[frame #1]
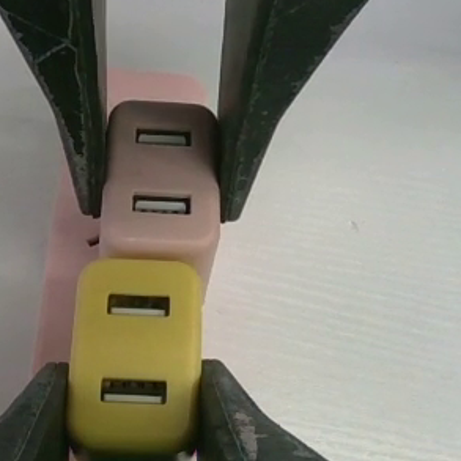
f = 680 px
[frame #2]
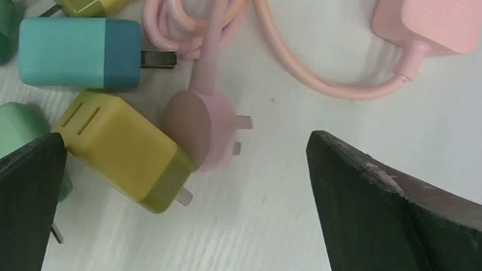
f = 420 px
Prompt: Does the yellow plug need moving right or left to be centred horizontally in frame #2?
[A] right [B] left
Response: A

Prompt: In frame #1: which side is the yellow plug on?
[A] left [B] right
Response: A

